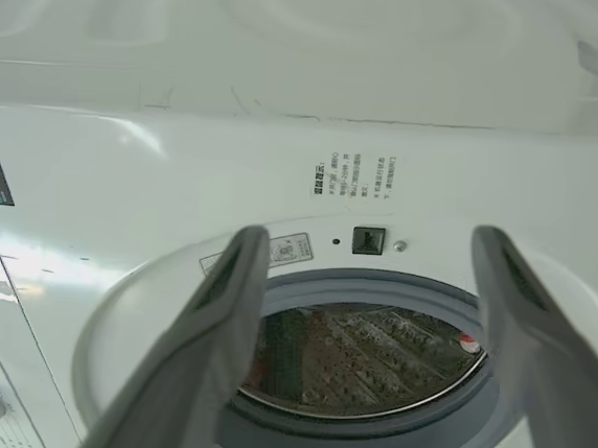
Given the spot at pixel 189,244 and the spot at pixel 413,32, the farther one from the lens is the spot at pixel 413,32.
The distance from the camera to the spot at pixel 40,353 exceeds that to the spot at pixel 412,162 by 138 millimetres.
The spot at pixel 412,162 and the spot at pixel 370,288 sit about 124 millimetres from each other.
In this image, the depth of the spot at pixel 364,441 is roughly 623 millimetres.
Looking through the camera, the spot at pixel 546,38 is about 428 millimetres away.
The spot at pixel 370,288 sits 384 millimetres from the camera.
